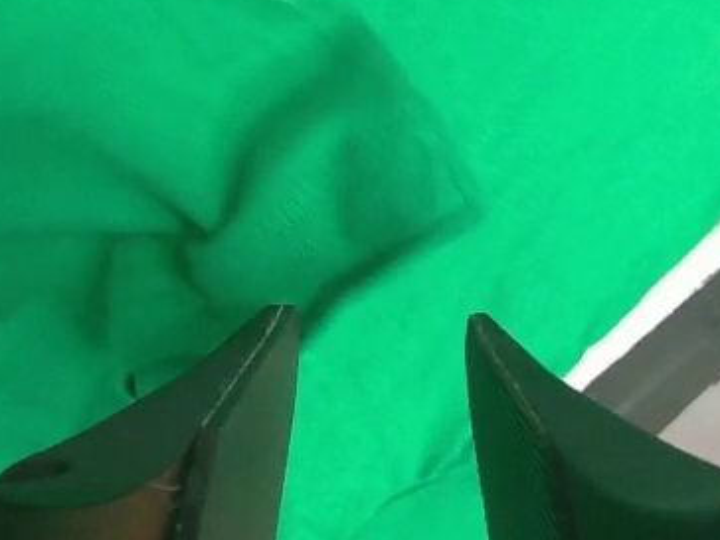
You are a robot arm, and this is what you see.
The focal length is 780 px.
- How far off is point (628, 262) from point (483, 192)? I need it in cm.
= 11.7
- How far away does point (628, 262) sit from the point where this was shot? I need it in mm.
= 325
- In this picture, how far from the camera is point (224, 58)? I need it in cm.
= 15.9
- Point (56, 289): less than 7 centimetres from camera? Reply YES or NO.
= NO
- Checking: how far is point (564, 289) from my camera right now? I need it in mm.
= 301
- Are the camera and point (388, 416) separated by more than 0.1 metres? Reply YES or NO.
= YES
